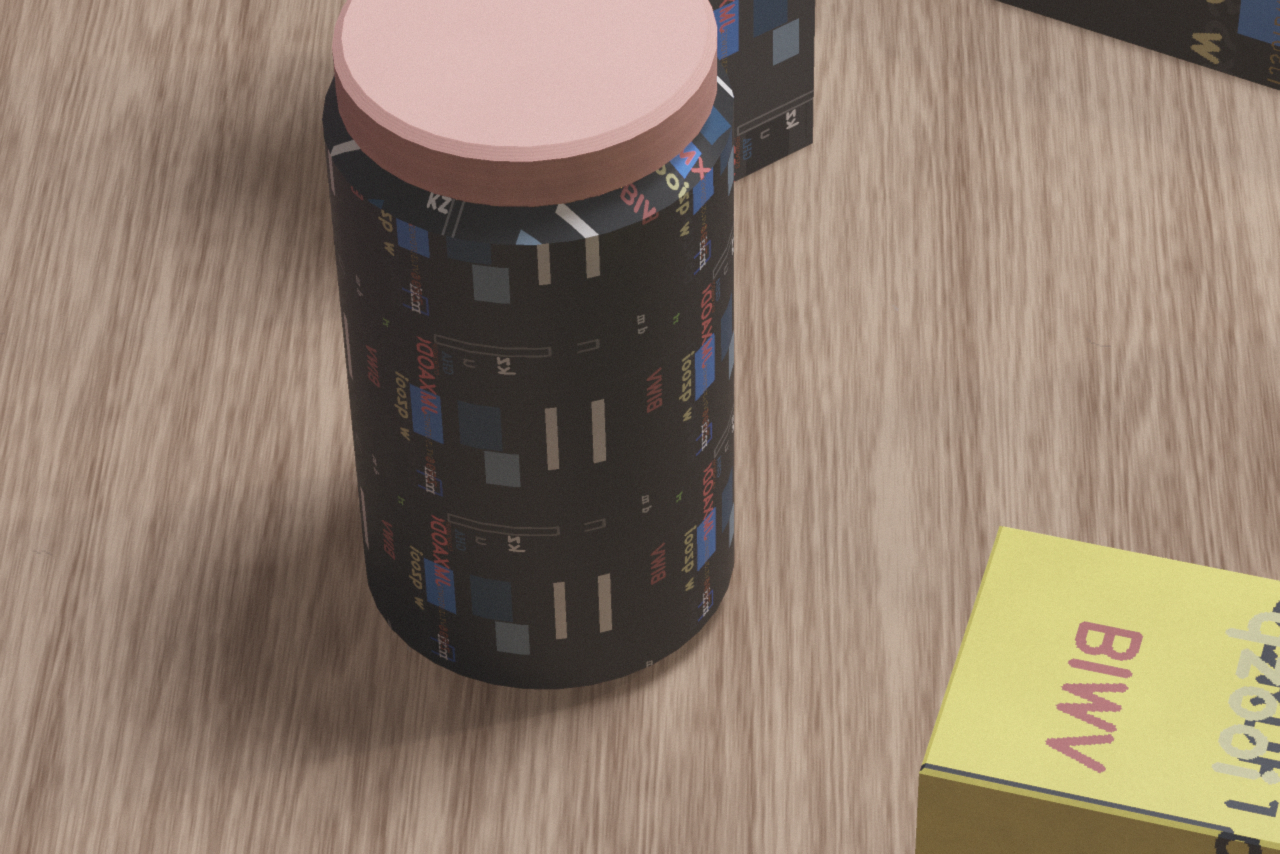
| range to the jar seen at (537, 326) (millimeters) | 756 |
| the spot at (1024, 151) depth estimate (millimeters) | 962 |
| estimated depth of the spot at (1083, 774) (millimeters) | 687 |
